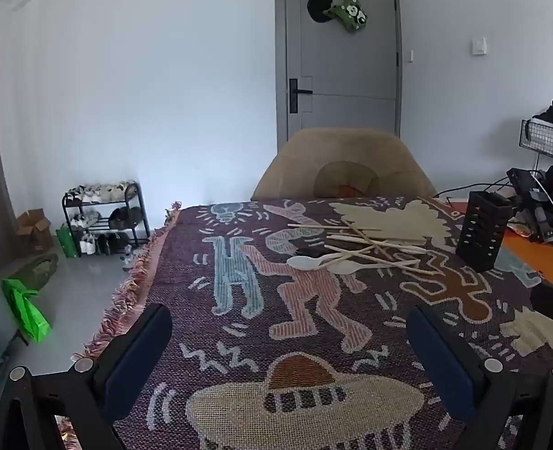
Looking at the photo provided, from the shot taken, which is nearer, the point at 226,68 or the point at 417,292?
the point at 417,292

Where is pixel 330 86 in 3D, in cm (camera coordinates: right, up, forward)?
(35.1, 90.6, 165.2)

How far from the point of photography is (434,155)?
138.7 cm

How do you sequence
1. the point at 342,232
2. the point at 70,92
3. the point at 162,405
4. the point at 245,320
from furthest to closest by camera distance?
the point at 70,92, the point at 342,232, the point at 245,320, the point at 162,405

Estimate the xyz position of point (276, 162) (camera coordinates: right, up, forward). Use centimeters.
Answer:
(-0.2, 19.6, 86.4)

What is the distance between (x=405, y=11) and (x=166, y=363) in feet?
7.121

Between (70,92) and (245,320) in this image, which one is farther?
(70,92)

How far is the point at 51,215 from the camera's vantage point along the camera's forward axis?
189.0 cm

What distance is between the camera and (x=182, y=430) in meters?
0.193

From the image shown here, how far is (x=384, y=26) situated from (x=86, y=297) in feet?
8.636

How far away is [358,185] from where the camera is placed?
856 millimetres

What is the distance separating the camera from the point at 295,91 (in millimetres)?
1656

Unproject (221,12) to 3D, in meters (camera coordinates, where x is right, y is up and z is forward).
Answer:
(-0.369, 1.367, 1.392)

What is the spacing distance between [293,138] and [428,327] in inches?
33.93

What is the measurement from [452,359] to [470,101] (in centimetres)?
141.8

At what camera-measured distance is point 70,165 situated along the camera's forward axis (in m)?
1.734

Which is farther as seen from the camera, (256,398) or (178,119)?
(178,119)

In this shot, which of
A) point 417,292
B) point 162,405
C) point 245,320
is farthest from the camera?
point 417,292

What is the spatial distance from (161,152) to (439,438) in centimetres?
199.2

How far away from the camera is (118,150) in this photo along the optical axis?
173.6 centimetres

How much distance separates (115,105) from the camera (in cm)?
159.6

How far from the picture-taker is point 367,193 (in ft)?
2.781

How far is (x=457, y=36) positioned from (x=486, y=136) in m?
0.562
